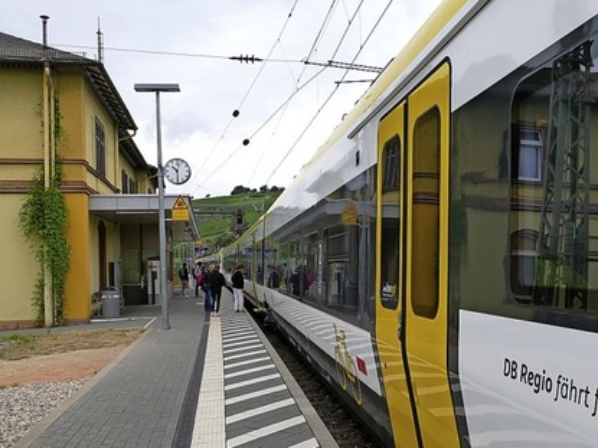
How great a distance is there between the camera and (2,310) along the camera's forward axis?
19.1 metres

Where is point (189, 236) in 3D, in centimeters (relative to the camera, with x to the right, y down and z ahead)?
(-641, 76, 4338)

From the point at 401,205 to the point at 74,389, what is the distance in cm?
703

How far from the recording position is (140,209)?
70.1 ft

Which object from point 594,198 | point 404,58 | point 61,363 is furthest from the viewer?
point 61,363

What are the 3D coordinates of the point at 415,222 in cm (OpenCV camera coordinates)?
(68, -1, 418)

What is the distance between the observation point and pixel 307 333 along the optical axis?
9569 mm

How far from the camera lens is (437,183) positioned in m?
3.81

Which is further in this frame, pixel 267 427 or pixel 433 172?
pixel 267 427

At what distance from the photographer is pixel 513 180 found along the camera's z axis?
2.91 meters

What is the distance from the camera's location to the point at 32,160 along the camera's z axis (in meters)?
19.3

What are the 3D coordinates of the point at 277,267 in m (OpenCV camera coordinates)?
(-0.43, 0.87, 14.74)

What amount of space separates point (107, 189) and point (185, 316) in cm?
488

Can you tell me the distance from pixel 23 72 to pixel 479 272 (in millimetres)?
18422

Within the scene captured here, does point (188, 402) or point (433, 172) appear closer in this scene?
point (433, 172)

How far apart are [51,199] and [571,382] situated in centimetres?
1837

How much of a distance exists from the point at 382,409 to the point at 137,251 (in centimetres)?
2720

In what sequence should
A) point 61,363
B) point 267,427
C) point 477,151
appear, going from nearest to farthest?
point 477,151, point 267,427, point 61,363

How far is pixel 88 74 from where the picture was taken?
2005cm

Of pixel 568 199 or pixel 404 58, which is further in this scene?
pixel 404 58

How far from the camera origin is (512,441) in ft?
9.11

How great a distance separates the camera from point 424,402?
3961 millimetres

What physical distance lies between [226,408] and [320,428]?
5.22 feet
